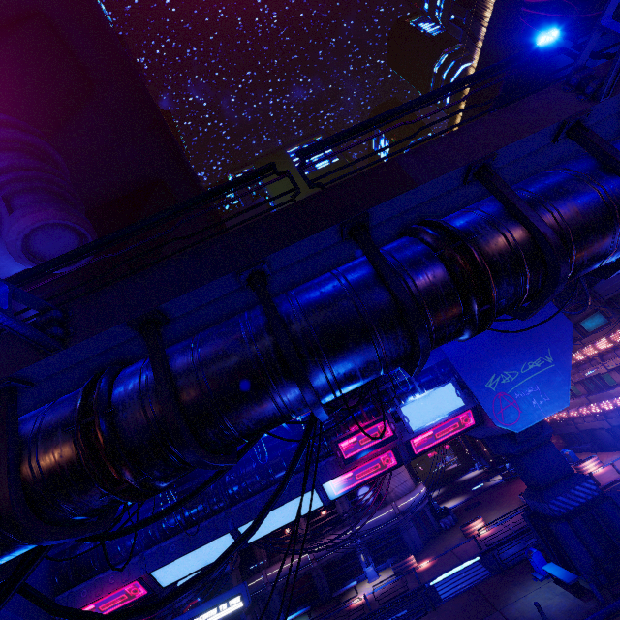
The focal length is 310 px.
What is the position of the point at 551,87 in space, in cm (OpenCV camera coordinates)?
(359, -331, 461)

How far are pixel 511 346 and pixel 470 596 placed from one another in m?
16.0

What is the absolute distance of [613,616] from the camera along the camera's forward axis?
13297mm

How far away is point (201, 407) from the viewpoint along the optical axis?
3.73 meters

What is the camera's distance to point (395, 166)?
4391 mm

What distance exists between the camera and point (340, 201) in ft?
14.0

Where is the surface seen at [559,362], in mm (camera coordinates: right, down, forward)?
(13906, 2943, 17281)

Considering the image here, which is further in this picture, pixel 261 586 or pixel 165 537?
pixel 261 586

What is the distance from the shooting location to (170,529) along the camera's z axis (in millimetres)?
17172

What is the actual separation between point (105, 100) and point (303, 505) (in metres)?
59.5

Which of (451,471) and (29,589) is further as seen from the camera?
(451,471)

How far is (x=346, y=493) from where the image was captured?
1720 centimetres

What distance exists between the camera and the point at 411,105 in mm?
5289

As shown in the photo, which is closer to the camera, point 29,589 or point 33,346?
point 33,346

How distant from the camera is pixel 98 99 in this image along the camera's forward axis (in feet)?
151

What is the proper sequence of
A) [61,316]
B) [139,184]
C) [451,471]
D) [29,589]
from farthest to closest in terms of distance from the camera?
[451,471], [139,184], [29,589], [61,316]

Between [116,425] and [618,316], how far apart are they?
33.9m

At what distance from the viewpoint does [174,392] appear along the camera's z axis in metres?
3.71

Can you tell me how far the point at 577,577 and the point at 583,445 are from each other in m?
26.9

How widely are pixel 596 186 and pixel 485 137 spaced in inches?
61.8

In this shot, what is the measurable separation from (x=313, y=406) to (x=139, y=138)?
210ft

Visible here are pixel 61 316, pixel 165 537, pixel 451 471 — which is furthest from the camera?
pixel 451 471

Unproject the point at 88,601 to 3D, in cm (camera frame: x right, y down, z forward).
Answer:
(-1141, 1500, 1598)
